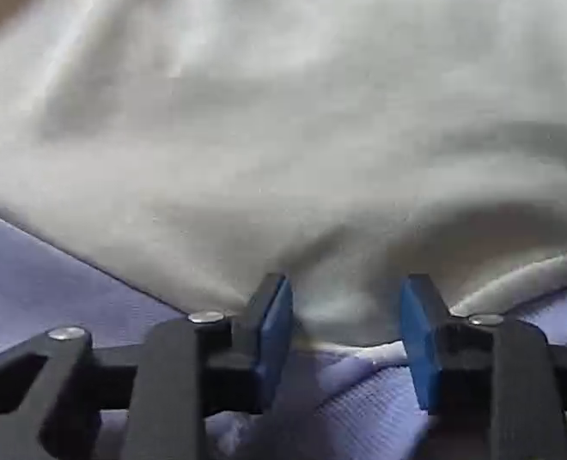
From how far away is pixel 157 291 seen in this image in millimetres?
165

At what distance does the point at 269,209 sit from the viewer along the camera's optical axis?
17.5 cm

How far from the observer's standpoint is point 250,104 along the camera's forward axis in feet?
0.687

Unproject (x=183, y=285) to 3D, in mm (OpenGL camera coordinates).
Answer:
(-26, -14, -164)

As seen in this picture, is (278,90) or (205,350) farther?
(278,90)

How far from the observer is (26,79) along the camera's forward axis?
0.786 feet

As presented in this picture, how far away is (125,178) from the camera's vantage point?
19.4cm

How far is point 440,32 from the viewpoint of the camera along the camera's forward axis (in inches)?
8.65

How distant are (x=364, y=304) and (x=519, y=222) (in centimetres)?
4.8

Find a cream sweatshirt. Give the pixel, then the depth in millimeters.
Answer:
(260, 56), 227 millimeters

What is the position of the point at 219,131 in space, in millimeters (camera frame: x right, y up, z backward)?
(-21, 31, -203)

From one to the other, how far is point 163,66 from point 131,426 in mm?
178

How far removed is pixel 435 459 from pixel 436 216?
65mm

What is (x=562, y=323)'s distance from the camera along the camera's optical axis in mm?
144

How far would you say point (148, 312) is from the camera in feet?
0.532

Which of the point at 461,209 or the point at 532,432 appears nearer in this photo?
the point at 532,432

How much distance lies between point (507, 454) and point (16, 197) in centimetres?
17.6
